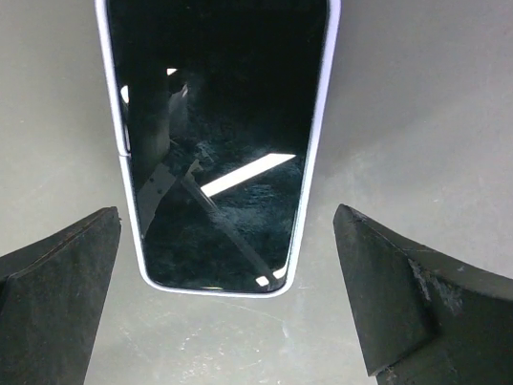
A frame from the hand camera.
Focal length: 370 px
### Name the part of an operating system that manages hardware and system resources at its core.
The kernel

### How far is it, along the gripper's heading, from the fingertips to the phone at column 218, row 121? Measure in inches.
0.8

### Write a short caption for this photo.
Phone between two dark gripper fingers

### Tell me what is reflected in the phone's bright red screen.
The screen is black, not red; it reflects bright lights.

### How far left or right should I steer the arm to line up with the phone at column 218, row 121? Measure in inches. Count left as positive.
0.1

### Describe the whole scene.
A phone with a glossy black screen and a pale rim lies on a plain grey surface, cut off by the top of the photo. Bright strips of light and darker shapes are reflected in its screen. Two dark gripper fingers reach in from the lower left and lower right.

